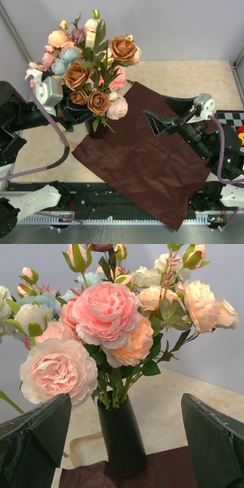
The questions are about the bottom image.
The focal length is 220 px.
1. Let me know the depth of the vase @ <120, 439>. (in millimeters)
490 mm
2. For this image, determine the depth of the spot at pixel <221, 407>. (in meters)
0.693 m
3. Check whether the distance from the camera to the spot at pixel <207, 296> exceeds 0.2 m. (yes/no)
yes
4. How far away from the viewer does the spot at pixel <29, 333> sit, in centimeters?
20.2 cm
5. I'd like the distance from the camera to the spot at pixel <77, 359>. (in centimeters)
22.6 cm
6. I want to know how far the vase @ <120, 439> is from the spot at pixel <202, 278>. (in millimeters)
537 mm
